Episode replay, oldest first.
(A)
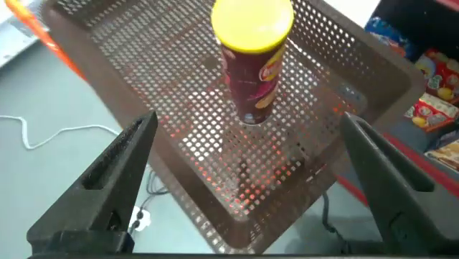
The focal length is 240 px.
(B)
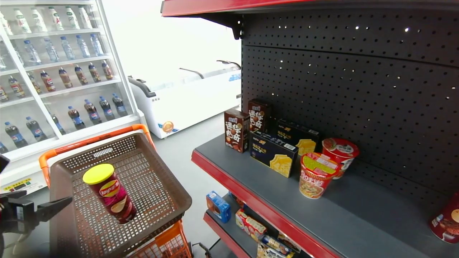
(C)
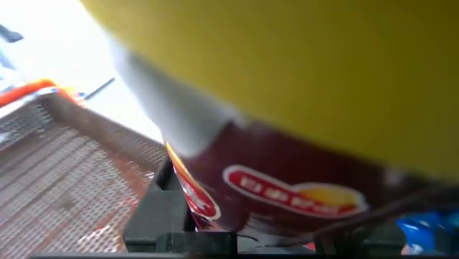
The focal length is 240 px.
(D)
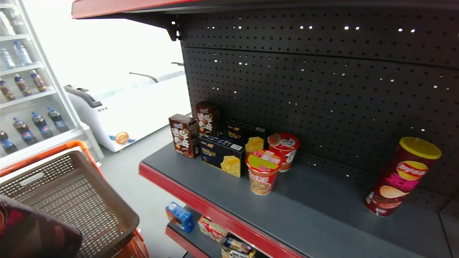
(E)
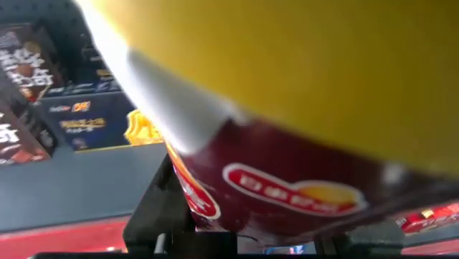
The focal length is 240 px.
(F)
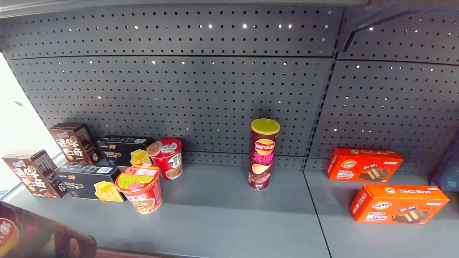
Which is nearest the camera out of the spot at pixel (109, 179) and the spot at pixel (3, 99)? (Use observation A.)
the spot at pixel (109, 179)
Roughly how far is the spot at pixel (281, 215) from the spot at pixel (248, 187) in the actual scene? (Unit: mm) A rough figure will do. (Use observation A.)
~101 millimeters
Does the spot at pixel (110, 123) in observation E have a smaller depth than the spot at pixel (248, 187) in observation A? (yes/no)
yes
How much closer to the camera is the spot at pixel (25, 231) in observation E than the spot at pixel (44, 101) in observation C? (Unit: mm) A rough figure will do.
231 millimeters
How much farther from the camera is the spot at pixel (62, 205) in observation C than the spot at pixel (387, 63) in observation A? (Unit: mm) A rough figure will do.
110 millimeters
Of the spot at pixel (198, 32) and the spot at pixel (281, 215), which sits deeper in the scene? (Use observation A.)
the spot at pixel (198, 32)
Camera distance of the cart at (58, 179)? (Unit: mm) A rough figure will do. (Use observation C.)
~449 millimeters
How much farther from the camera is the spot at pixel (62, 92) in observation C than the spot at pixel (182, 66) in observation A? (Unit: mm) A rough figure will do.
77 millimeters
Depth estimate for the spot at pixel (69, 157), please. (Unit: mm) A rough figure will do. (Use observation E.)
~332 millimeters
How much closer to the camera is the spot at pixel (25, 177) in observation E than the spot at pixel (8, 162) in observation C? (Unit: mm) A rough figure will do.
154 millimeters
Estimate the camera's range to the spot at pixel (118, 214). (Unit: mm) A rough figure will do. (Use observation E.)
~278 millimeters
